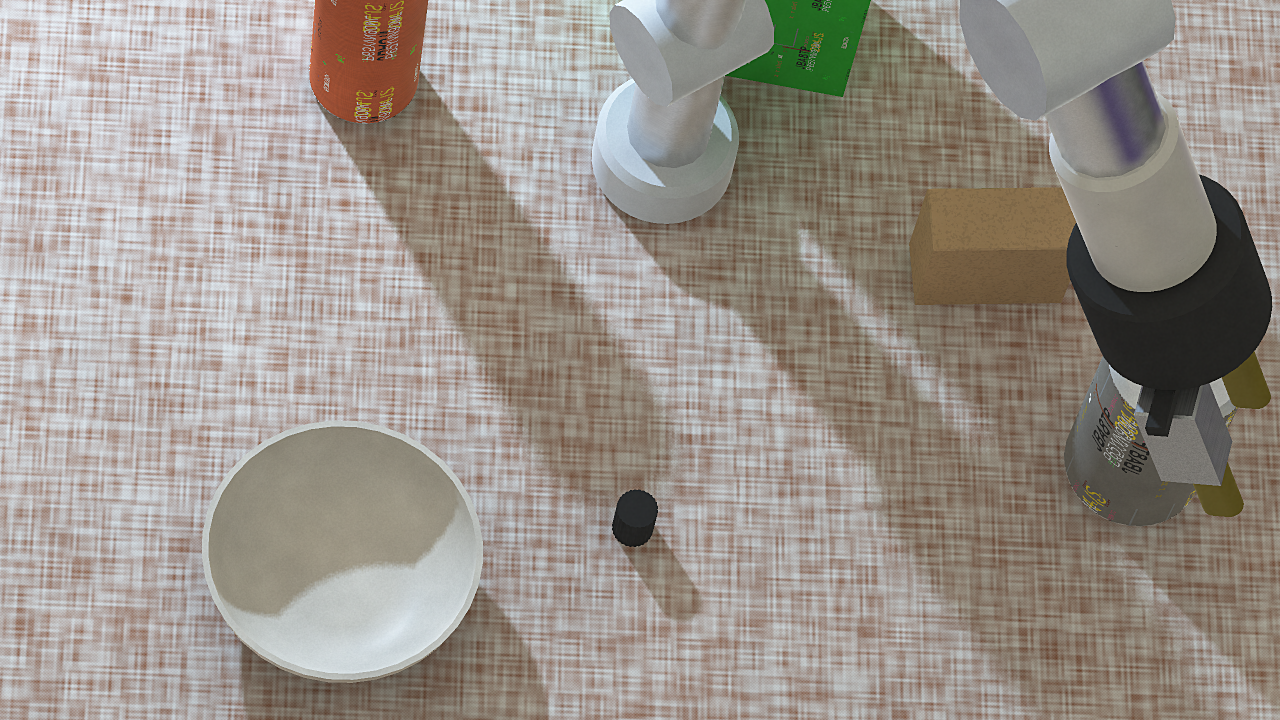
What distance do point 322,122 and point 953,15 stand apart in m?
0.320

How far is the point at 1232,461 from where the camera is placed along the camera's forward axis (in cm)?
236.0

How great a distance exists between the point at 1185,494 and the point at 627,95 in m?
0.329

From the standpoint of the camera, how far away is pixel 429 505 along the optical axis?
2290 millimetres

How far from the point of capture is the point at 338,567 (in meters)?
2.286

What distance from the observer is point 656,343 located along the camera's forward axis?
2356 millimetres

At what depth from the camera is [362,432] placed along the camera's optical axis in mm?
2282

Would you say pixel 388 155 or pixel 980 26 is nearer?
pixel 980 26

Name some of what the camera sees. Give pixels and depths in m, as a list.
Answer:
- bowl [342,551]: 2.290 m

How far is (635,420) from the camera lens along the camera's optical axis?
2338 mm

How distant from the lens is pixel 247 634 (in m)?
2.246

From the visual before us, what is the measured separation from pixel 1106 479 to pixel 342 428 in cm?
35.7

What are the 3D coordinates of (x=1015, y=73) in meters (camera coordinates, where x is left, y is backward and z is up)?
(-0.133, -1.742, 0.101)

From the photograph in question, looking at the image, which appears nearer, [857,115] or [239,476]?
[239,476]

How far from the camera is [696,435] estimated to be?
2338 mm

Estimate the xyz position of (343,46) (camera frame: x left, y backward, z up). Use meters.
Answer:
(0.140, -2.322, 0.148)

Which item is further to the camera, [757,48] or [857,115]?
[857,115]

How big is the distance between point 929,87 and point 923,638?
0.293 m
